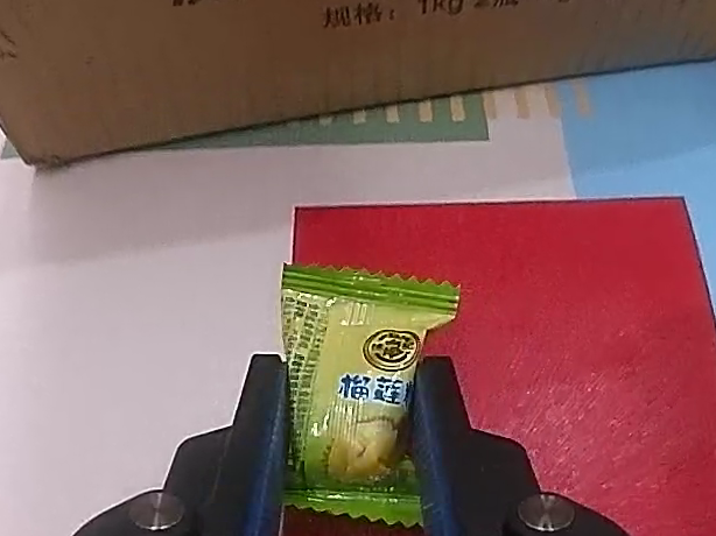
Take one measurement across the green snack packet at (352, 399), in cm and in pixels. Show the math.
True size ≈ 4.2 cm
Edge pixels: (335, 513), (372, 273)
Size in the image = √((372 - 335)² + (513 - 273)²) = 243 px
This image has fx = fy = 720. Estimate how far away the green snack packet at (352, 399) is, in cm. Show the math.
Depth = focal length × true size / size in the image = 720 × 4.2 / 243 = 12.4 cm
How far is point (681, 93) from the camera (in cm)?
18.5
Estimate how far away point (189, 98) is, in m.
0.166
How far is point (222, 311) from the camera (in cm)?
15.6
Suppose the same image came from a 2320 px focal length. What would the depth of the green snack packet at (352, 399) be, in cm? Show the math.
Depth = focal length × true size / size in the image = 2320 × 4.2 / 243 = 40.1 cm
